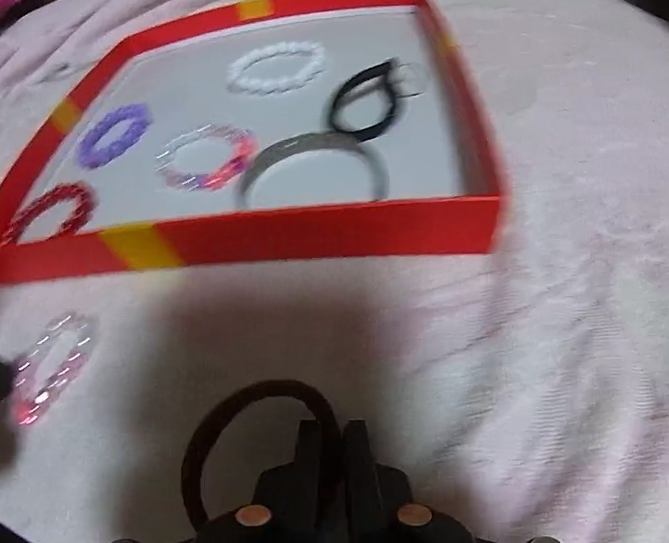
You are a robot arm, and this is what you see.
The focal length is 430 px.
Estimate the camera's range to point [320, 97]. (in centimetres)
23.0
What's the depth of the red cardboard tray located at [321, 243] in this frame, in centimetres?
15.6
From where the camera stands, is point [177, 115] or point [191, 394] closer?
point [191, 394]
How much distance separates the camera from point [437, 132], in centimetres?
20.0
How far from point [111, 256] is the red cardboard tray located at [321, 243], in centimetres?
9.1
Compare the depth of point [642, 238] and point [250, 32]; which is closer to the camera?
point [642, 238]
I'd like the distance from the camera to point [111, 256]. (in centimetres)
16.5
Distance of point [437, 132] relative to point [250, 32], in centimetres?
21.2
